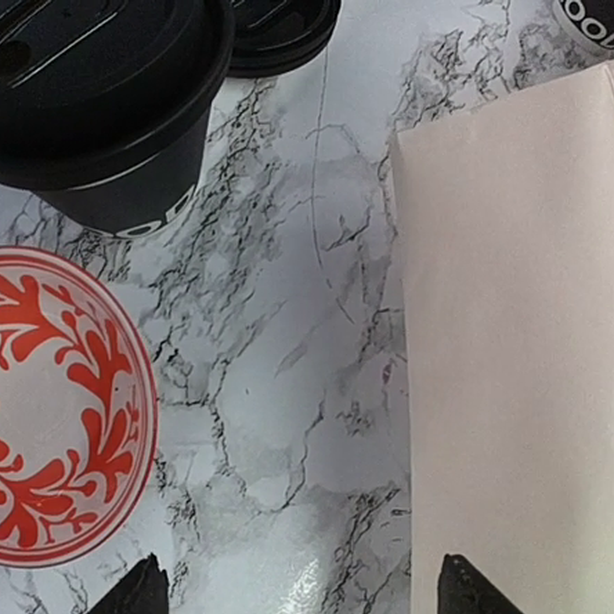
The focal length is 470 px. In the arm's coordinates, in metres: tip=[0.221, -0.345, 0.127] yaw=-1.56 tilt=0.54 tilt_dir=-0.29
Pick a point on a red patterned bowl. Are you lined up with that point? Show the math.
Red patterned bowl: pixel (20, 397)
Going straight down, the gripper lands at: (258, 478)
Gap right in the image ≈ -0.107 m
Gap up in the image ≈ 0.038 m
Image right, in the arm's axes = (cos(yaw), sin(yaw)) = (cos(-1.56), sin(-1.56)) = (0.011, -1.000)
Image up, in the arm's axes = (-sin(yaw), cos(yaw)) = (1.000, 0.011)
Move = gap right × image right + gap up × image up = -0.107 × (0.011, -1.000) + 0.038 × (1.000, 0.011) = (0.037, 0.107) m
Goal = tip + move = (0.221, -0.345) + (0.037, 0.107) = (0.258, -0.238) m
Distance to move = √(0.037² + 0.107²) = 0.113 m
Lined up (within 0.02 m)? 0.113 ≥ 0.02, so no
